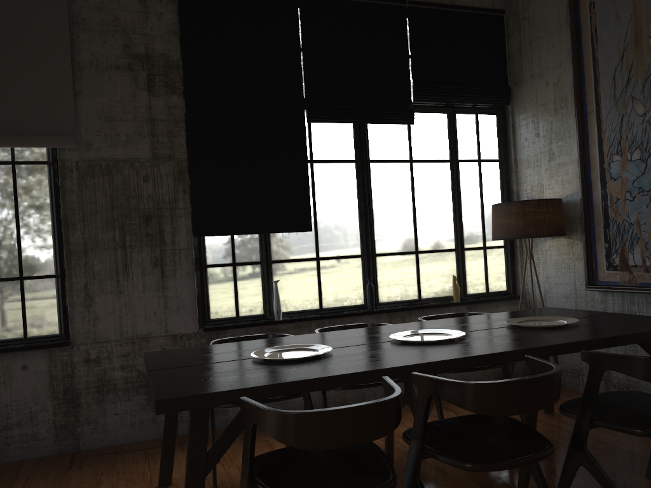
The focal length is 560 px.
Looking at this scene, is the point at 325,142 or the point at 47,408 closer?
the point at 47,408

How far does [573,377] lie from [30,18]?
638 centimetres

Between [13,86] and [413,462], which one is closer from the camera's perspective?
[413,462]

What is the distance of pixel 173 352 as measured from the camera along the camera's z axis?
4.03 metres

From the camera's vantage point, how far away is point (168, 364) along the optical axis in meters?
3.57

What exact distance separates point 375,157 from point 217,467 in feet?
11.8

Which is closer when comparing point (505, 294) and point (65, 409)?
point (65, 409)

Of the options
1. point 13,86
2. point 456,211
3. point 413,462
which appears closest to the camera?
point 413,462

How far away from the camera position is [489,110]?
6.71 meters

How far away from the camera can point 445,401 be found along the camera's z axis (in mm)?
5963

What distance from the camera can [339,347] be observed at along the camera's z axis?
378cm

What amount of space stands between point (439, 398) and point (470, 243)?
2411 millimetres

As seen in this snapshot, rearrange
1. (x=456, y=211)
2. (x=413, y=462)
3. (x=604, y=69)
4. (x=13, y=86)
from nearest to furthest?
(x=413, y=462) → (x=13, y=86) → (x=604, y=69) → (x=456, y=211)

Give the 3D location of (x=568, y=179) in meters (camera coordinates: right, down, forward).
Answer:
(2.58, -0.88, 5.99)

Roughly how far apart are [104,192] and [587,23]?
16.2 feet

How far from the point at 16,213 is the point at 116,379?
1.74m

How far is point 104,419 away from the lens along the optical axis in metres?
5.18

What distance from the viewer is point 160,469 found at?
4.13 metres

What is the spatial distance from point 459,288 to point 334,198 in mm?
1775

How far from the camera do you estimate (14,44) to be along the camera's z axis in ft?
16.2

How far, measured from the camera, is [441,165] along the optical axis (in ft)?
21.4

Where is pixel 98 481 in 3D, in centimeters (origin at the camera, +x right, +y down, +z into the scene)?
(-175, 169, 434)

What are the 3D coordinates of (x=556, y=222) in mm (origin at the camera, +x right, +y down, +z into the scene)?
(2339, -400, 5702)
